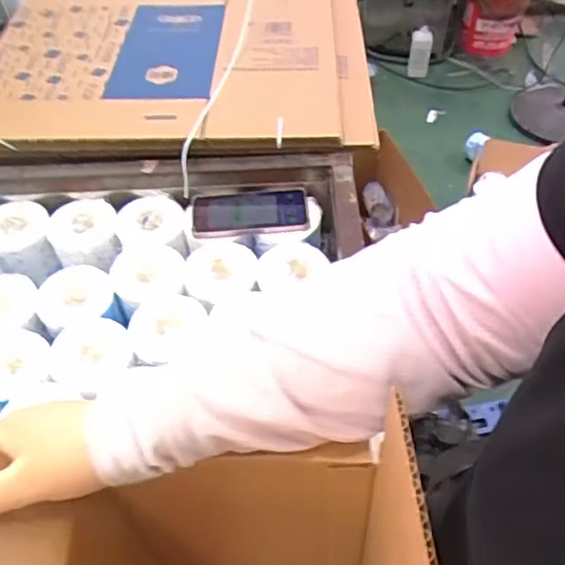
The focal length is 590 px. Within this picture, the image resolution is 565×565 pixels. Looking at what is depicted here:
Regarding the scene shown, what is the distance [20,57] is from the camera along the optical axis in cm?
99.3

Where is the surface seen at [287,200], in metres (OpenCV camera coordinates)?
(0.007, -0.124, 0.895)

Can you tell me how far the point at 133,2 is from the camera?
1125 millimetres

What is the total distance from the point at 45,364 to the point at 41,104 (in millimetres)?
431

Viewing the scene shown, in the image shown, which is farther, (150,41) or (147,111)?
(150,41)

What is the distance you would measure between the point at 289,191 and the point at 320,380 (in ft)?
1.94

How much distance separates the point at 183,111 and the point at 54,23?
1.187 ft

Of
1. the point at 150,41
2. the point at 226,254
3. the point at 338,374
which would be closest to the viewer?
the point at 338,374

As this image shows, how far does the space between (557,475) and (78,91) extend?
2.985ft

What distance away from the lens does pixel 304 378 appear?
13.23 inches

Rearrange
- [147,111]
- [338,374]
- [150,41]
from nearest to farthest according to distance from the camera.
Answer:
1. [338,374]
2. [147,111]
3. [150,41]

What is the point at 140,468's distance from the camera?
346 millimetres

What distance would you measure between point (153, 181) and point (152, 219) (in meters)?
0.06

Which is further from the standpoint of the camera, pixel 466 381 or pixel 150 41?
pixel 150 41

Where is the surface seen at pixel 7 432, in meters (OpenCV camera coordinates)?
(-0.165, 0.090, 0.354)

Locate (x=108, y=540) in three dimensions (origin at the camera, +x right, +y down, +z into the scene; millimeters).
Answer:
(-176, 261, 596)

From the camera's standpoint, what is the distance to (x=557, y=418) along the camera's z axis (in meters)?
0.21

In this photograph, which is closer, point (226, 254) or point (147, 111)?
point (226, 254)

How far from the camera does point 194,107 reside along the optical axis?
0.90 metres

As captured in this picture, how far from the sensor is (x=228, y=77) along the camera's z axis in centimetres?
97.3

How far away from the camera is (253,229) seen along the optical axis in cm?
83.5

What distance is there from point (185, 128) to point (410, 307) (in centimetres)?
62.4

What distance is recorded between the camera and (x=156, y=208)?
2.868ft
